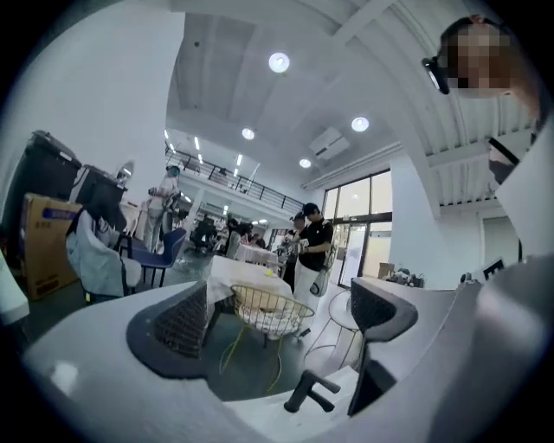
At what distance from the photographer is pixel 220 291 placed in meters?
0.772

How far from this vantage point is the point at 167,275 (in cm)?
156.3

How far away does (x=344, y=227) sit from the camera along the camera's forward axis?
516.1 cm

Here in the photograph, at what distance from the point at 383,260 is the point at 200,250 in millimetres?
5920

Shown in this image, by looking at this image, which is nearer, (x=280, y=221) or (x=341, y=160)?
(x=341, y=160)

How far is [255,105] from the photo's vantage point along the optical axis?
435.2 centimetres

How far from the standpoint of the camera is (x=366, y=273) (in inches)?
144.92

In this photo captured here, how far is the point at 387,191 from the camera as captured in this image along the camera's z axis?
3783 millimetres

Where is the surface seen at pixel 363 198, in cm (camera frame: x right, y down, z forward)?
(336.5, -81.0, 464.4)

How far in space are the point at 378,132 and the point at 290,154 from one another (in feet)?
13.678

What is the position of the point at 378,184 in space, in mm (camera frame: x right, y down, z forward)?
(3755, -1295, 4171)

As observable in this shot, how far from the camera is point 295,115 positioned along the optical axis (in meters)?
4.344

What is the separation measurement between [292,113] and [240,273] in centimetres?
571.1

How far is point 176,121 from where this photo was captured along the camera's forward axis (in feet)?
15.119

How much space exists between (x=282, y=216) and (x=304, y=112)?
15.943ft

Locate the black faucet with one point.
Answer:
(312, 392)

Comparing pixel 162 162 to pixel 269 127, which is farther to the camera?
pixel 269 127

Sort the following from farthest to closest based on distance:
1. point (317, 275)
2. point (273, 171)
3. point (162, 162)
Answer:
point (273, 171)
point (162, 162)
point (317, 275)
